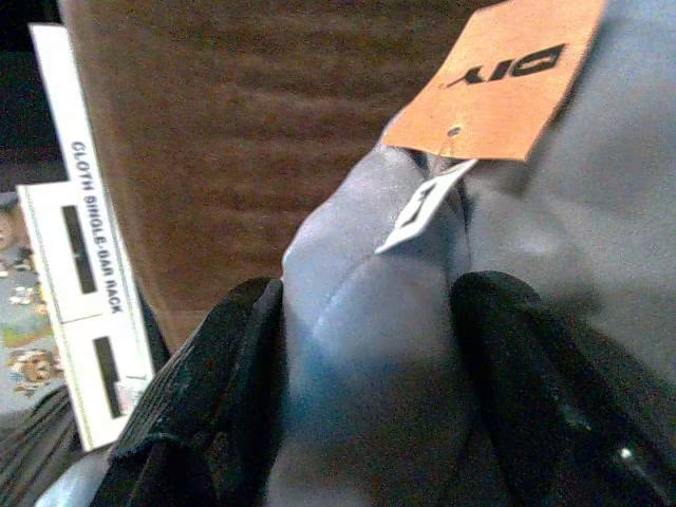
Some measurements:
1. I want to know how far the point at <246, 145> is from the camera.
The camera is 349 mm from the point at <246, 145>.
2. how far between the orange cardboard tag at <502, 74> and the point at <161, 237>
Around 359 mm, point to point.
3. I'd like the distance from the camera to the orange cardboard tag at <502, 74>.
I'd say 117 mm.
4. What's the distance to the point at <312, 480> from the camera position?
About 72 mm from the camera.
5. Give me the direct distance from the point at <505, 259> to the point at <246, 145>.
284 mm or so.
